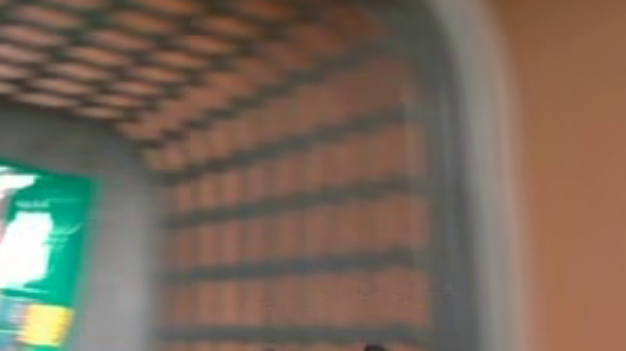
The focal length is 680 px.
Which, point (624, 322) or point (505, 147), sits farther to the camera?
point (624, 322)

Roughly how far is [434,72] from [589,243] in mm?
400

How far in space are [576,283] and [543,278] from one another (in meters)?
0.035

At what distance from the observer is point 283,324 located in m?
0.360

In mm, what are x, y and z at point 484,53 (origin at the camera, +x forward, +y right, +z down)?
(289, 74, -53)

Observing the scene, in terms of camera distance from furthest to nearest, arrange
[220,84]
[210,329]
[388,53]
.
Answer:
[210,329]
[220,84]
[388,53]

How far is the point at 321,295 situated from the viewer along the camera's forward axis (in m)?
0.343

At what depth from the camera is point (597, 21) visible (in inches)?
24.92

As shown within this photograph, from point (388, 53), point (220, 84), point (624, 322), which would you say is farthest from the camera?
point (624, 322)

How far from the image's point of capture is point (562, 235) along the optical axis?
0.650m

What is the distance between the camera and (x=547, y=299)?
0.658m

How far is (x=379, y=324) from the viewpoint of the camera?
316mm

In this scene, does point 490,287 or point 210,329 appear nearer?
point 490,287

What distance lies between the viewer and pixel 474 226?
28.2cm

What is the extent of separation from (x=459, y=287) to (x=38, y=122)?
0.255 metres

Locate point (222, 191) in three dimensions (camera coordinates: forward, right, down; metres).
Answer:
(0.404, -0.053, 0.009)

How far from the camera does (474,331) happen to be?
0.280m

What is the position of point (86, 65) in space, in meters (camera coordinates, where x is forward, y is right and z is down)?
(0.353, -0.117, -0.057)

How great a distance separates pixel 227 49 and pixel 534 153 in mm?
431

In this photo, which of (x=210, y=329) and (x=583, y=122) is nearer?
(x=210, y=329)

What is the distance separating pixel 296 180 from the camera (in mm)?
361

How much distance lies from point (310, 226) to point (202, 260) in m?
0.092

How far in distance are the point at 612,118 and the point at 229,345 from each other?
0.423 meters
